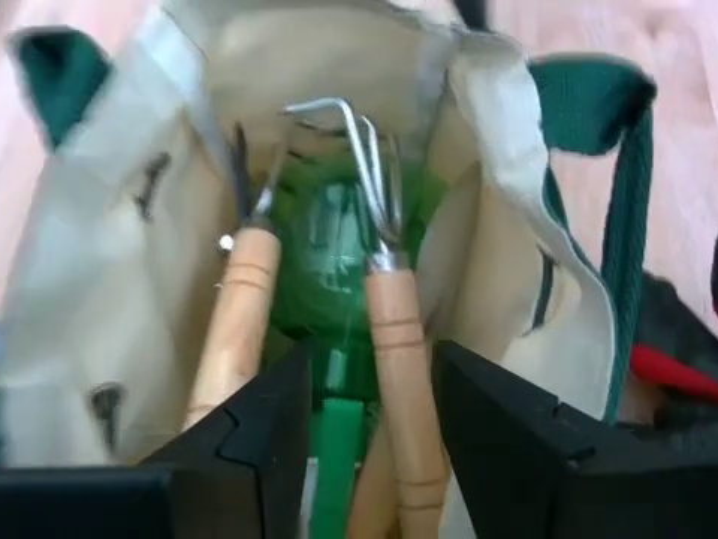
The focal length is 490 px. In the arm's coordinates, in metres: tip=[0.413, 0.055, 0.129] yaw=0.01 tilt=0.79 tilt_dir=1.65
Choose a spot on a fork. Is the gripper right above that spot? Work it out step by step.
Fork: pixel (397, 334)
Going straight down, the gripper lands at: (366, 391)
Offset right in the image ≈ 0.009 m
Offset up in the image ≈ 0.016 m
Image right, in the arm's axes = (cos(yaw), sin(yaw)) = (cos(0.01), sin(0.01)) = (1.000, 0.010)
Image up, in the arm's axes = (-sin(yaw), cos(yaw)) = (-0.010, 1.000)
Move = offset right × image right + offset up × image up = 0.009 × (1.000, 0.010) + 0.016 × (-0.010, 1.000) = (0.009, 0.016) m
Target = tip + move = (0.413, 0.055) + (0.009, 0.016) = (0.422, 0.071) m
Length of the move = √(0.009² + 0.016²) = 0.018 m
Lined up (within 0.02 m)? 0.018 < 0.02, so yes
